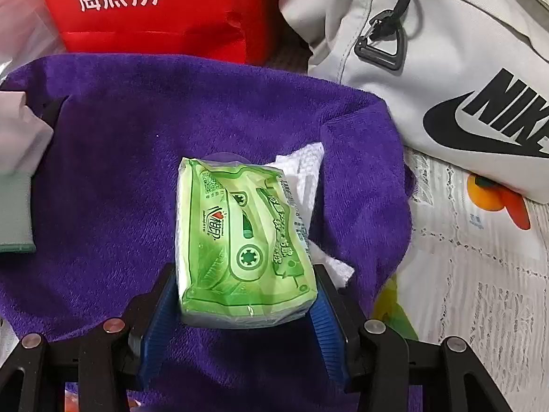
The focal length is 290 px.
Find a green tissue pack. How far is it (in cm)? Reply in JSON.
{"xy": [244, 272], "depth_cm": 10.0}
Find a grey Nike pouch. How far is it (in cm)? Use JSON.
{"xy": [359, 3], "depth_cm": 14.8}
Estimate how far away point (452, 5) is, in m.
0.108
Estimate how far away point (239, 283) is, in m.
0.098
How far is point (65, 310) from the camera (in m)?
0.135
